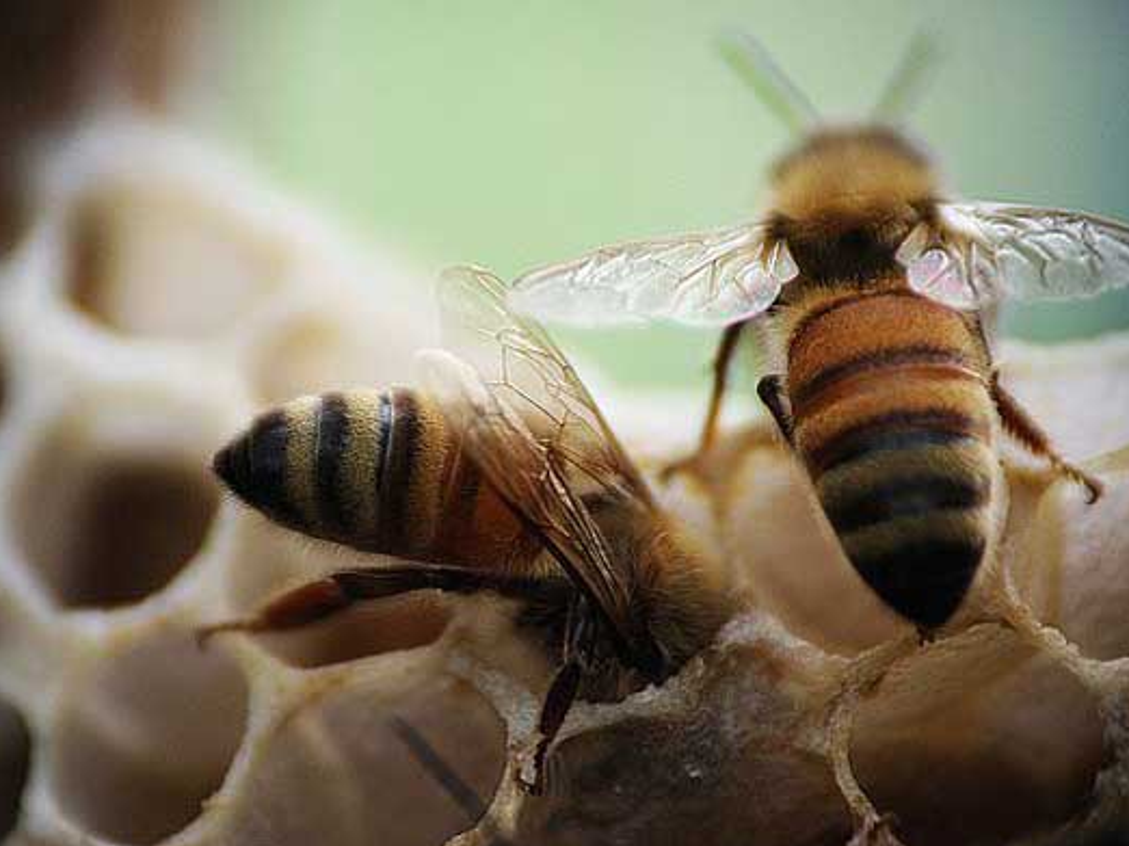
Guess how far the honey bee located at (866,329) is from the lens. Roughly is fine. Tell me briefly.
The camera is 7 centimeters from the honey bee located at (866,329).
